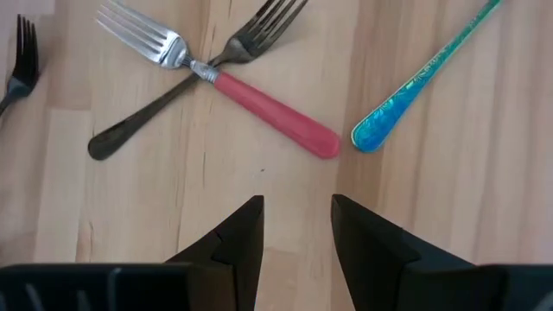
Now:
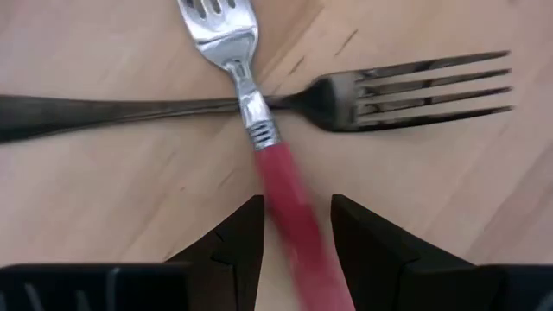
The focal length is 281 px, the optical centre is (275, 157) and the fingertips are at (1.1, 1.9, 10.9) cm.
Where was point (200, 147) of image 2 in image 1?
[191, 102]
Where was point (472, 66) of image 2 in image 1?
out of view
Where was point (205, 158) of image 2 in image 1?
[196, 105]
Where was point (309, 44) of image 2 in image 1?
[214, 19]
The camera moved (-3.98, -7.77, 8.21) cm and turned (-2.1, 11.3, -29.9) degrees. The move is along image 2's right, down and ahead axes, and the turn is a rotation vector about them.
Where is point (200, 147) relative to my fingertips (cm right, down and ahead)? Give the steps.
Match in image 1: (191, 102)
Lens distortion: small
With the camera's turn undone = (191, 102) rotated by (2.1, -11.3, 29.9) degrees = (174, 35)
Parallax in y = 35 − 147 = -112 px
Pixels from centre = 35 − 157 = -122 px
Depth = (focal length × move down − pixels from centre × move ahead) ÷ parallax = (281 × (-7.77) − (-122) × 8.21) ÷ (-112) = (-2183.37 − (-1001.62)) ÷ (-112) = -1181.75 ÷ (-112) = 10.6 cm
Right of the camera = (x − centre x) × depth ÷ focal length = (200 − 275) × 10.6 ÷ 281 = -2.8 cm
Down from the camera = (y − centre y) × depth ÷ focal length = (147 − 157) × 10.6 ÷ 281 = -0.4 cm
From the fingertips = (right, down, depth) − fingertips = (-2.8, -0.4, 10.6) − (1.1, 1.9, 10.9) = (-3.9, -2.3, -0.3) cm
Between the fingers? no
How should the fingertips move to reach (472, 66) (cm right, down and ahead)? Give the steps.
Match in image 1: out of view, so can't triangulate
Estimated depth ≈ 11.1 cm
Right of the camera = (x − centre x) × depth ÷ focal length = (472 − 275) × 11.1 ÷ 281 = 7.8 cm
Down from the camera = (y − centre y) × depth ÷ focal length = (66 − 157) × 11.1 ÷ 281 = -3.6 cm
From the fingertips = (right, down, depth) − fingertips = (7.8, -3.6, 11.1) − (1.1, 1.9, 10.9) = (6.7, -5.5, 0.2) cm
Between the fingers? no
